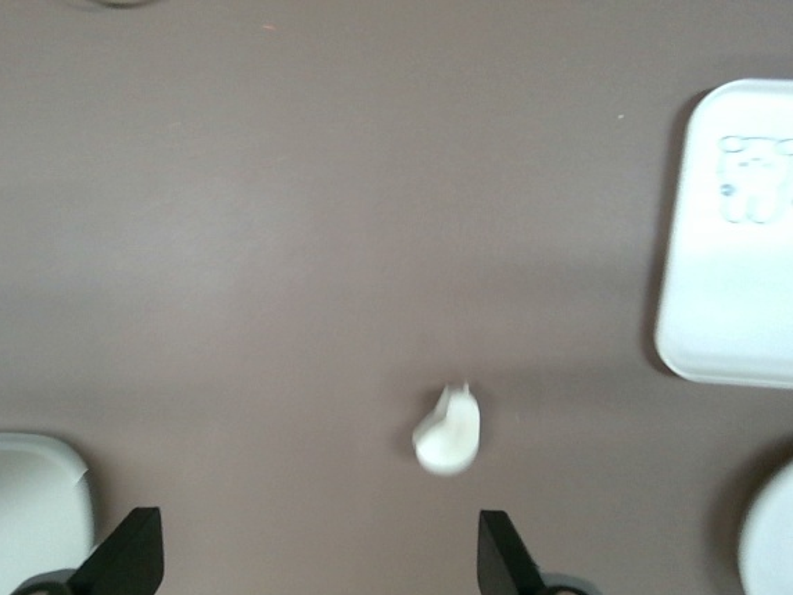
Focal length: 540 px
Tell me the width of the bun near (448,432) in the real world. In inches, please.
The bun near (448,432): about 1.9 in.

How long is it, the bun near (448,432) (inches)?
I'd say 2.7 in.

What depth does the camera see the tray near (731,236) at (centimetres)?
Roughly 40.7 cm from the viewpoint.

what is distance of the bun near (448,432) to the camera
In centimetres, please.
I'd say 41.9 cm.

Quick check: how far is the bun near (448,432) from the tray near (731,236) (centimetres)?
I'd say 26.3 cm.

